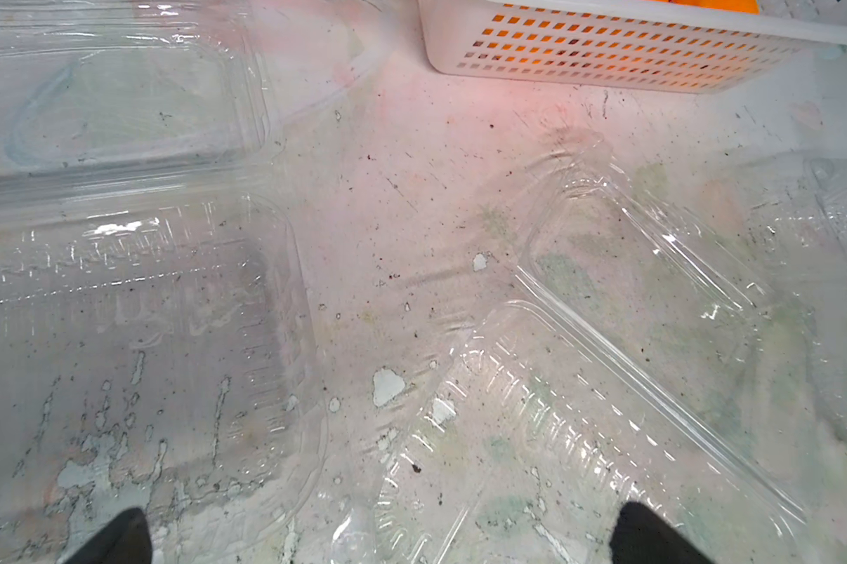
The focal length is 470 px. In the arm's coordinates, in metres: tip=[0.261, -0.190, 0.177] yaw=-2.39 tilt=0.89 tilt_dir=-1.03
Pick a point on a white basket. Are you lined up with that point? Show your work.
White basket: pixel (517, 31)
Spot straight below the gripper: (301, 476)
Gap right in the picture: about 0.113 m
Gap up in the picture: about 0.239 m
Picture right, in the arm's axes = (cos(yaw), sin(yaw)) = (cos(-2.39), sin(-2.39)) = (-0.731, -0.683)
Picture up, in the arm's axes = (-sin(yaw), cos(yaw)) = (0.683, -0.731)
Move = gap right * picture right + gap up * picture up = 0.113 * (-0.731, -0.683) + 0.239 * (0.683, -0.731) = (0.081, -0.252) m
Target = tip + move = (0.261, -0.190) + (0.081, -0.252) = (0.342, -0.442) m
Distance to move = sqrt(0.081^2 + (-0.252)^2) = 0.265 m
Lined up (within 0.02 m)? 0.265 >= 0.02, so no
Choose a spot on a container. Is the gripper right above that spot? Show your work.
Container: pixel (48, 238)
Spot straight below the gripper: (301, 476)
Gap right in the picture: about -0.145 m
Gap up in the picture: about 0.112 m
Picture right, in the arm's axes = (cos(yaw), sin(yaw)) = (cos(-2.39), sin(-2.39)) = (-0.731, -0.683)
Picture up, in the arm's axes = (-sin(yaw), cos(yaw)) = (0.683, -0.731)
Move = gap right * picture right + gap up * picture up = -0.145 * (-0.731, -0.683) + 0.112 * (0.683, -0.731) = (0.182, 0.017) m
Target = tip + move = (0.261, -0.190) + (0.182, 0.017) = (0.443, -0.173) m
Distance to move = sqrt(0.182^2 + 0.017^2) = 0.183 m
Lined up (within 0.02 m)? 0.183 >= 0.02, so no
